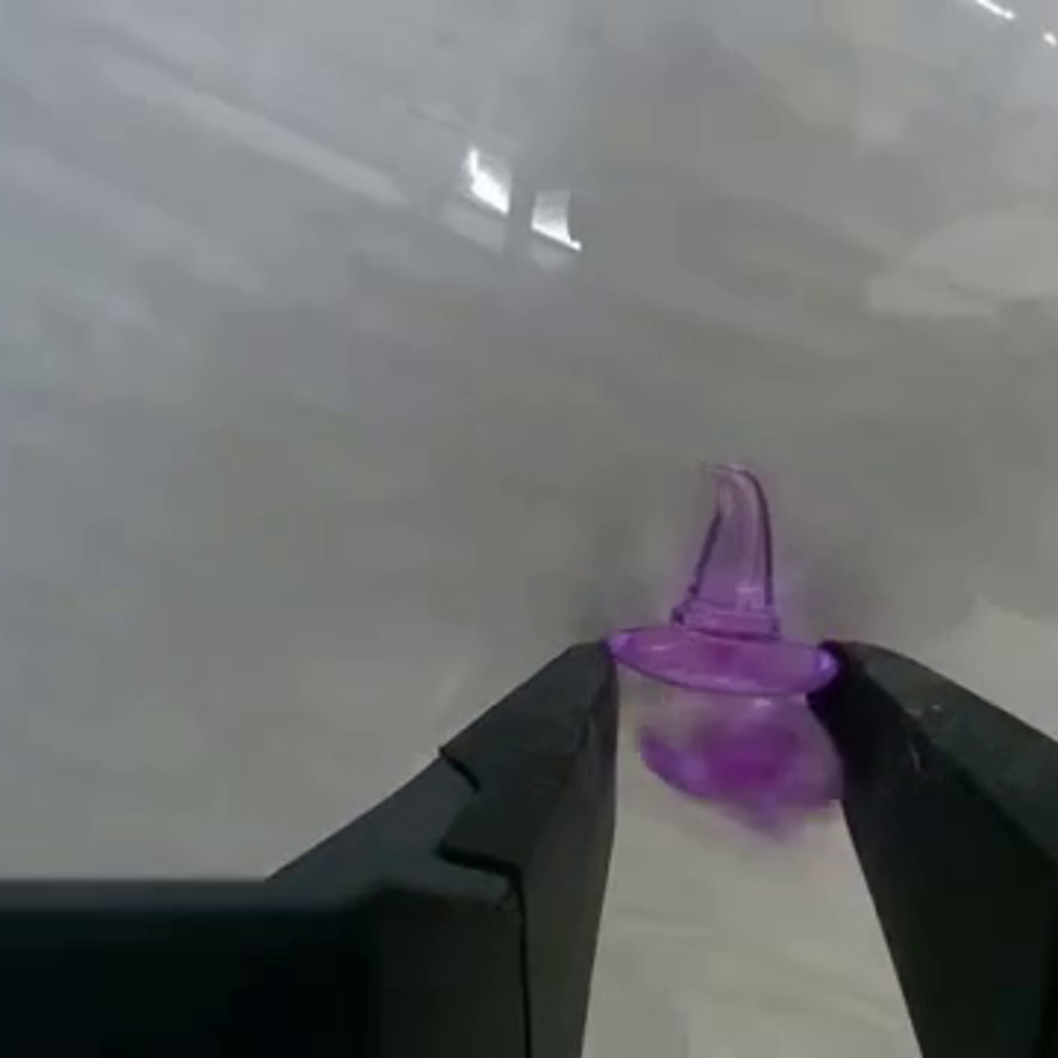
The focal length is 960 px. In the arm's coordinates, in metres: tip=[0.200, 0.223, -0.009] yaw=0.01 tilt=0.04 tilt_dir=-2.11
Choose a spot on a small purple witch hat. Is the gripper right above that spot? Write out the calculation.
Small purple witch hat: at (727, 601)
Spot straight below the gripper: (747, 688)
Error right in the image ≈ -0.003 m
Error up in the image ≈ 0.014 m
Image right, in the arm's axes = (cos(yaw), sin(yaw)) = (cos(0.01), sin(0.01)) = (1.000, 0.010)
Image up, in the arm's axes = (-sin(yaw), cos(yaw)) = (-0.010, 1.000)
Move = error right × image right + error up × image up = -0.003 × (1.000, 0.010) + 0.014 × (-0.010, 1.000) = (-0.003, 0.014) m
New position = tip + move = (0.200, 0.223) + (-0.003, 0.014) = (0.197, 0.237) m
Length of the move = √((-0.003)² + 0.014²) = 0.014 m
Lined up (within 0.02 m)? 0.014 < 0.02, so yes
